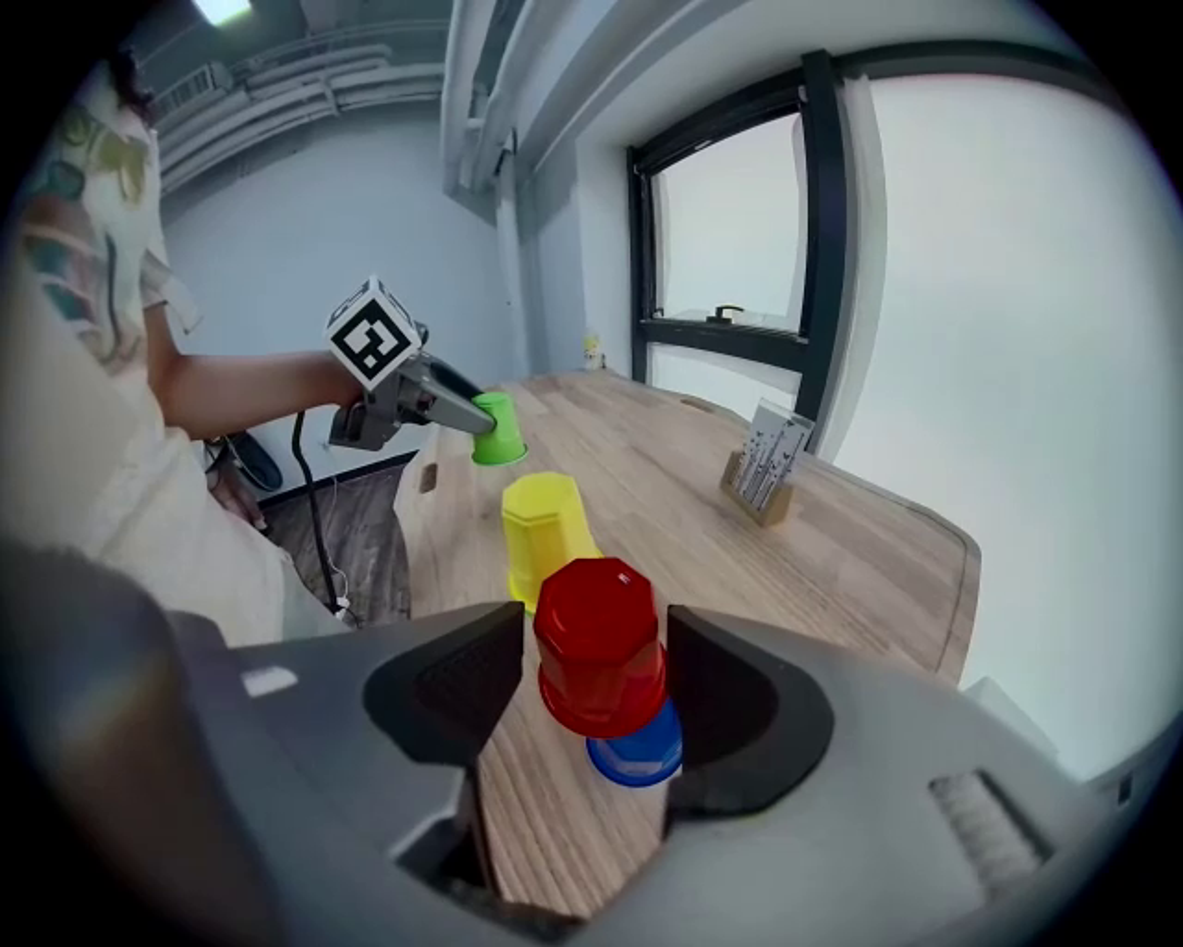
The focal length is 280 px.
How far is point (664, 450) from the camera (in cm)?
52.6
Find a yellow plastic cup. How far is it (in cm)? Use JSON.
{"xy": [544, 518], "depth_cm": 14.6}
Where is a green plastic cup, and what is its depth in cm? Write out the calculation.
Position in the image: (494, 448)
Edges: (499, 393), (499, 465)
Span in the image = 465 - 393 = 72 px
Physical span ≈ 8.7 cm
Distance from the camera = focal length × physical span / span in the image = 280 × 8.7 / 72 = 33.8 cm
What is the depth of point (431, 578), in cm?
29.4
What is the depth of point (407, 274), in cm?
149.0
